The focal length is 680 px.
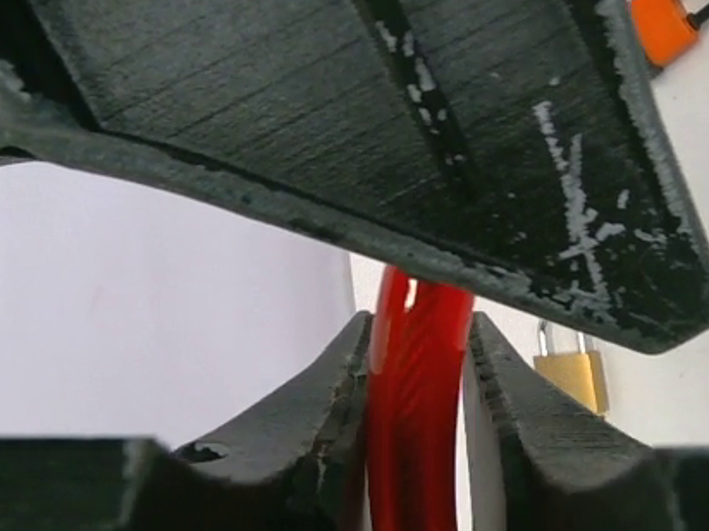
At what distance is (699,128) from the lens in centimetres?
35.6

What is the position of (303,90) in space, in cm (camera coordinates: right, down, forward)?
(-0.5, -1.9, 7.3)

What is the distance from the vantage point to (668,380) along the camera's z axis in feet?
1.26

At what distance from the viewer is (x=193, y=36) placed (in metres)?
0.07

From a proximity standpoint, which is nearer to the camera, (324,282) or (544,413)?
(544,413)

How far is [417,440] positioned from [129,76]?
0.06m

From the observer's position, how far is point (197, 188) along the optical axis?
0.234 feet

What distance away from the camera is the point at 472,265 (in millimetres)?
78

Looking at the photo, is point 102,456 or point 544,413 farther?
point 544,413

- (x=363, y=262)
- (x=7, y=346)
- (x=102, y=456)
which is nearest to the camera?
(x=102, y=456)

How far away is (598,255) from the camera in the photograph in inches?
3.08

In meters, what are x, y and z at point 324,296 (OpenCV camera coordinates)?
(-0.028, 0.030, 0.671)

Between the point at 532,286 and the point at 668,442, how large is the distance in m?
0.36

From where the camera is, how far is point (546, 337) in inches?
17.95

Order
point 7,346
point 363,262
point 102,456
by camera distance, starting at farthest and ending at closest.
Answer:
point 363,262 → point 7,346 → point 102,456

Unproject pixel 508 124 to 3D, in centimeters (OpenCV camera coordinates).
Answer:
(1.7, -1.6, 7.4)

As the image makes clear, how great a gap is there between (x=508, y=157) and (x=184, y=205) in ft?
1.83

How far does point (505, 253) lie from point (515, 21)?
0.086 ft

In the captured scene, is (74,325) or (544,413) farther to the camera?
(74,325)

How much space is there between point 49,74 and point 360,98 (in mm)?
31

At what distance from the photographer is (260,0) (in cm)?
7.1

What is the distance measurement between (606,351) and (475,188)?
380mm

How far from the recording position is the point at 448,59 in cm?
7.2
